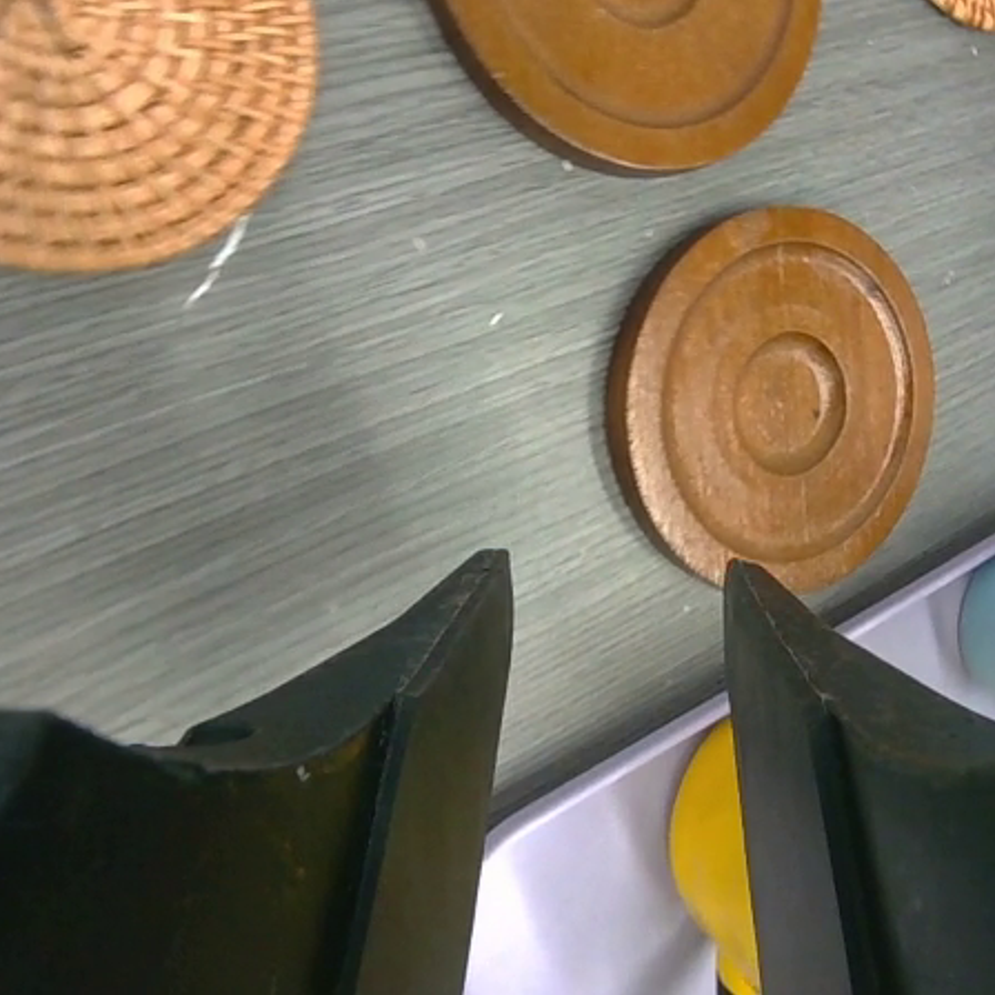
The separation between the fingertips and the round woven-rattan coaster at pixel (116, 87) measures 13.0 centimetres.
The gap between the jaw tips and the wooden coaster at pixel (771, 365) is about 11.5 centimetres.
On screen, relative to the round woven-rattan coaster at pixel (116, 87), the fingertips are lower.
